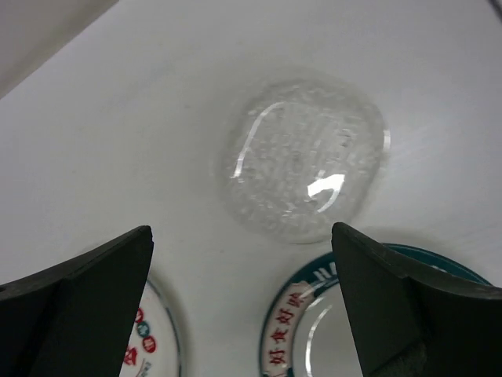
(1) What's the left-right separation from the fingertips to the plate seen at [306, 341]? [millimeters]
Solution: 51 millimetres right
(2) Say the depth of the plate seen at [306, 341]. [millimeters]
Solution: 261 millimetres
